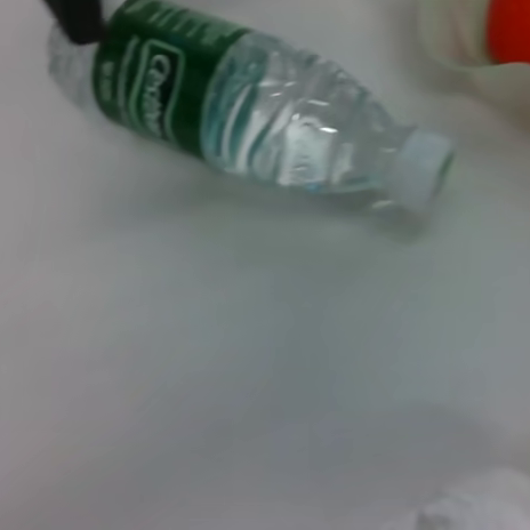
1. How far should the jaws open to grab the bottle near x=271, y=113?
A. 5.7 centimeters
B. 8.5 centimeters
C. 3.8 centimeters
A
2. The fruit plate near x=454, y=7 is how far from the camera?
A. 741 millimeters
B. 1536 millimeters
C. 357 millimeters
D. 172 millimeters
C
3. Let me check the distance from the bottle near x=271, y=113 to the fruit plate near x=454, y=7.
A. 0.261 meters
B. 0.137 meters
B
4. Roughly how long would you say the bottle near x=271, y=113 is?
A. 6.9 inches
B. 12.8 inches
A
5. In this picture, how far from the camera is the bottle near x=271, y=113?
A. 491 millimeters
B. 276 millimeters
B
